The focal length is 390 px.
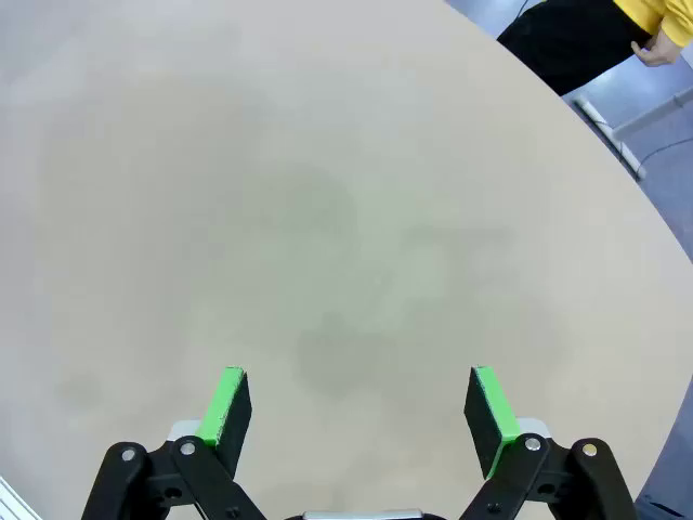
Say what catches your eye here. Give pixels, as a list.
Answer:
- yellow sleeve (678, 25)

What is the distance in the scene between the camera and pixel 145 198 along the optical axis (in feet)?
0.815

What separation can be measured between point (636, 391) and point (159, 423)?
1.399 feet

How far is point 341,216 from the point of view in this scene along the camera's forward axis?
10.71 inches

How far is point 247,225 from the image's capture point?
259 millimetres

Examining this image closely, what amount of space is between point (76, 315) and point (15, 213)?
0.103 m

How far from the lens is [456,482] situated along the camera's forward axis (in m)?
0.261

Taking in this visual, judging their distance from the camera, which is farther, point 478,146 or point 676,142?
point 676,142

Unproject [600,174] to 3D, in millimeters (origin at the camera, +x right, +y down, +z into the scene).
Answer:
(253, -91, 330)

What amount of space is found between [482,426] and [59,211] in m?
0.299

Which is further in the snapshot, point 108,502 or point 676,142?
point 676,142

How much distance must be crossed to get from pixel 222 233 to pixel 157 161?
0.074 metres

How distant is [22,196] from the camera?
229 mm

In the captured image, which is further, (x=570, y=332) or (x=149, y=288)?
(x=570, y=332)

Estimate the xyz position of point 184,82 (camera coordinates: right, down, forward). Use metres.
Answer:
(-0.127, -0.142, 0.264)

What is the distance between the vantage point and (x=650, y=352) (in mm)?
316

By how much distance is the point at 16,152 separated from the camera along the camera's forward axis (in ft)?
0.758

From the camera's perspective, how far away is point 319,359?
256 millimetres
